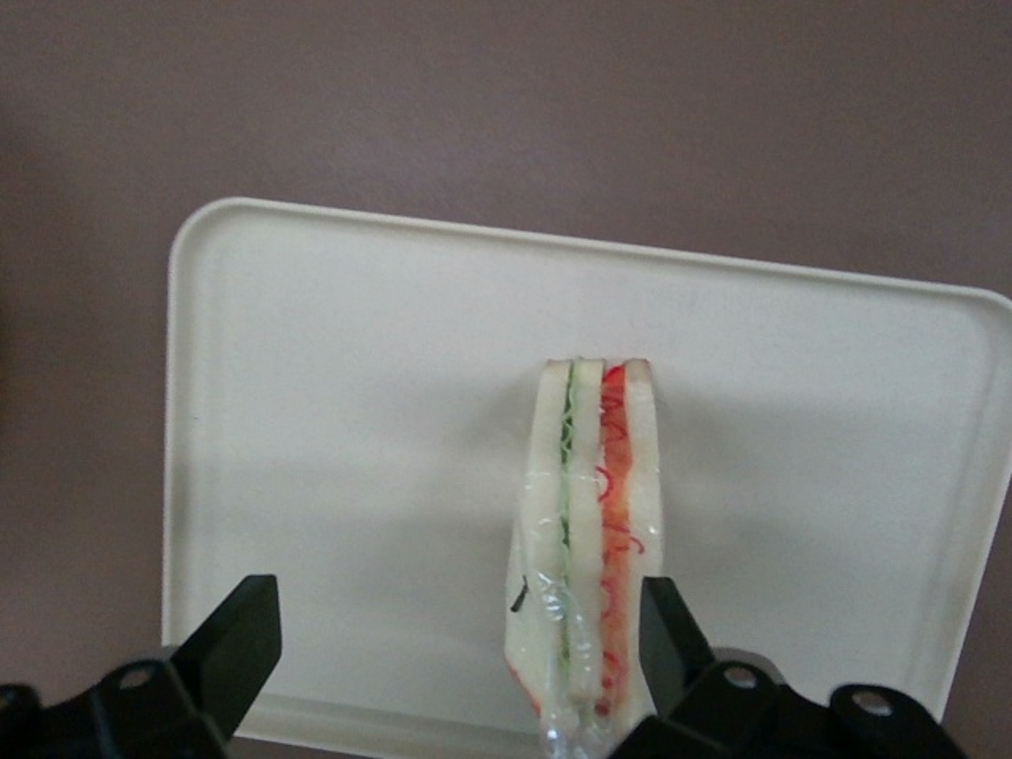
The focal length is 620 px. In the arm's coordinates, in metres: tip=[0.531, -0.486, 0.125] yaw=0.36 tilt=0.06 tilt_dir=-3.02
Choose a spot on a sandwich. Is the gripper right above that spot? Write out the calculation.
Sandwich: at (589, 539)
Going straight down, the gripper lands at: (498, 459)
Error right in the picture ≈ 0.036 m
Error up in the picture ≈ -0.008 m
Picture right, in the arm's axes = (cos(yaw), sin(yaw)) = (cos(0.36), sin(0.36)) = (0.936, 0.352)
Picture up, in the arm's axes = (-sin(yaw), cos(yaw)) = (-0.352, 0.936)
Move = error right * picture right + error up * picture up = 0.036 * (0.936, 0.352) + (-0.008) * (-0.352, 0.936) = (0.037, 0.005) m
Goal = tip + move = (0.531, -0.486) + (0.037, 0.005) = (0.568, -0.481) m
Distance to move = sqrt(0.037^2 + 0.005^2) = 0.037 m
Lined up (within 0.02 m)? 0.037 >= 0.02, so no
